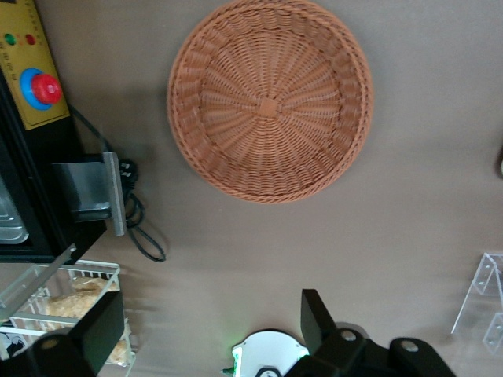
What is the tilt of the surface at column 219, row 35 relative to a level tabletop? Approximately 55 degrees
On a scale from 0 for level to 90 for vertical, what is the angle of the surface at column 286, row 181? Approximately 52 degrees
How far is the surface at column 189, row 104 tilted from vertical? Approximately 38 degrees
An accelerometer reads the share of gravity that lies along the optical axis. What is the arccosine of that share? Approximately 26 degrees
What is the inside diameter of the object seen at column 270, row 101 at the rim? Approximately 275 mm
